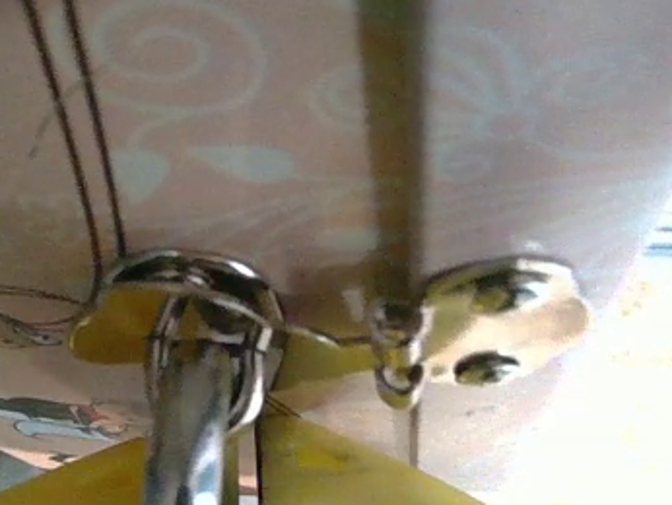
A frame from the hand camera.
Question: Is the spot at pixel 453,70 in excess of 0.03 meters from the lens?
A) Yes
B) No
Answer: A

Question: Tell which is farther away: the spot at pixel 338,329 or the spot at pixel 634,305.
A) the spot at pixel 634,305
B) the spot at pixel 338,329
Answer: A

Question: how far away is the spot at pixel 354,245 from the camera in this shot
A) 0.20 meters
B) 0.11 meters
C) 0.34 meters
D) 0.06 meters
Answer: D

